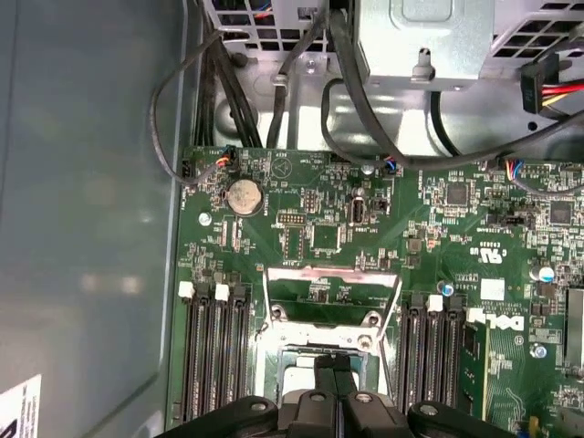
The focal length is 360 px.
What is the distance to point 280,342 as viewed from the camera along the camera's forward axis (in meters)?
0.206

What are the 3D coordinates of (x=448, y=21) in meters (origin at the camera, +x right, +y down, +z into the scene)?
(0.057, -0.074, 0.130)

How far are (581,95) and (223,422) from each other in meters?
0.247

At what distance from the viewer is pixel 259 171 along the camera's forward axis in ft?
0.708

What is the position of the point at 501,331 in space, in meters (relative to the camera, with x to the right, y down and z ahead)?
(0.120, 0.060, 0.203)

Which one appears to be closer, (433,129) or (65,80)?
(65,80)

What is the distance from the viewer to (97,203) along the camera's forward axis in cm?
14.0

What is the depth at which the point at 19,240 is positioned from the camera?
0.337ft

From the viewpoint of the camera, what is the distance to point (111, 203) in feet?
0.492

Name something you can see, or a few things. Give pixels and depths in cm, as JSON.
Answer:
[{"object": "metal drive cage", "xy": [429, 46], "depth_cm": 13.0}, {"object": "green motherboard", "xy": [438, 275], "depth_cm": 20.7}, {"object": "cpu cover", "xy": [330, 275], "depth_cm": 20.9}]

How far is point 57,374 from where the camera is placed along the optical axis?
0.403 ft

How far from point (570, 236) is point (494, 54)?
0.114m

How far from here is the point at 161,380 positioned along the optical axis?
0.208m

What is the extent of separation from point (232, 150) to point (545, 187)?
17.9 centimetres

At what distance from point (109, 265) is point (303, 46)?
156 millimetres

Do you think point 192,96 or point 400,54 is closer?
point 400,54

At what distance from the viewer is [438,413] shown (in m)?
0.098

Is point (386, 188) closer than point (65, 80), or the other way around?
point (65, 80)
